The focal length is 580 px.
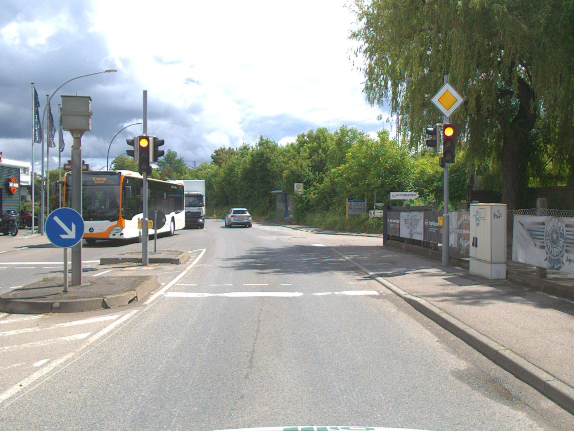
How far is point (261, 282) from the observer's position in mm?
11819

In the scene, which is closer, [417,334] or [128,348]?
[128,348]

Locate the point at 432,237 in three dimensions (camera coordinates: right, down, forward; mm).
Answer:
(4002, 586, 15874)

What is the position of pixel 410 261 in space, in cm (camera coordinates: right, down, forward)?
(325, 115, 1515)

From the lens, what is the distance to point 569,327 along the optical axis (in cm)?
671

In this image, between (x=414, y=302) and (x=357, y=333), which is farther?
(x=414, y=302)

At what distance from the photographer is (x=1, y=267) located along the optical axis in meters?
15.5

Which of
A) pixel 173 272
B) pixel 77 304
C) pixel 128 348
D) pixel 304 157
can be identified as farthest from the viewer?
pixel 304 157

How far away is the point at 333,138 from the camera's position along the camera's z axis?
53.2 metres

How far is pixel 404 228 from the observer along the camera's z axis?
19.2m

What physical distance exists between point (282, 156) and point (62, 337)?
180 feet

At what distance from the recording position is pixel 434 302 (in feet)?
28.1

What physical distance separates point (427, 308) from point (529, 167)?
748 inches

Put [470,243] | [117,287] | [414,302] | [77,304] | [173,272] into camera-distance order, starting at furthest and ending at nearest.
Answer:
[173,272] > [470,243] > [117,287] > [414,302] > [77,304]

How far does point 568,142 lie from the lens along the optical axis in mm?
21124

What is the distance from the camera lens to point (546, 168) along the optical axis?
24.9 meters

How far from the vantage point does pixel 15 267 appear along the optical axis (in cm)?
1559

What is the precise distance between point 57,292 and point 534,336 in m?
6.98

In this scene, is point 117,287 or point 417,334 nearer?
point 417,334

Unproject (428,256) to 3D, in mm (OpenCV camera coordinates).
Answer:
(3937, 1086, 16064)

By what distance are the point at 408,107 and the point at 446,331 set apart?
1480cm

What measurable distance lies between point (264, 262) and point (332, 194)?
1180 inches

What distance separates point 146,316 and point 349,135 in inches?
1564
